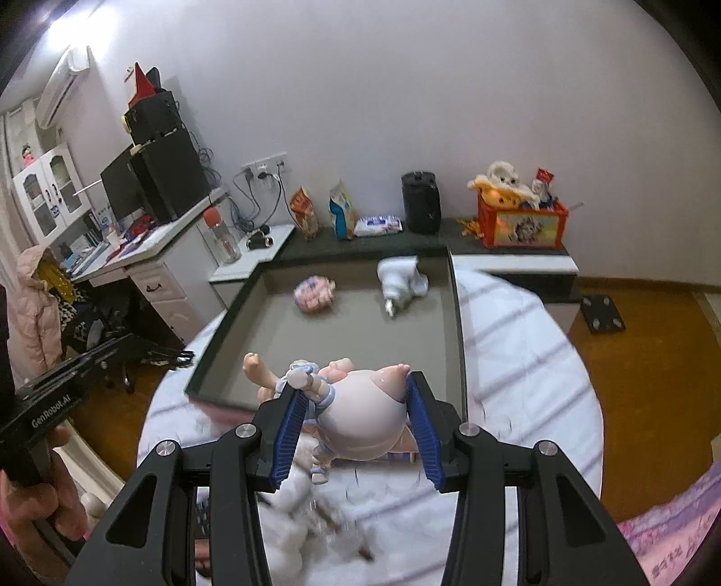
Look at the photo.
- What depth would a depth sensor at the camera report for the spot at x=457, y=392? Roughly is fine. Say it as you would aloud.
- Twenty-three centimetres
- Depth check: is the spot at x=581, y=213 in front of the pink toy at pixel x=314, y=294 from the camera's point of view? True or false?
- False
- What is the range offset of the spot at x=160, y=309 behind the white plug adapter at pixel x=399, y=281? Roughly is fine. Say it as you would aloud.
- Seventy-three centimetres
- Estimate the real-world distance between the white plug adapter at pixel x=399, y=281 and the pink toy at pixel x=314, y=294. Roughly is fine. Say it as you would aloud.
- Eleven centimetres
- What distance is the spot at x=212, y=199 from the camera at? Roughly is fine. Say it as you would aloud.
- One hundred ten centimetres
- How much distance separates the camera from the spot at x=139, y=347? Roughly is fine. Say it as you would aloud.
- Sixteen centimetres
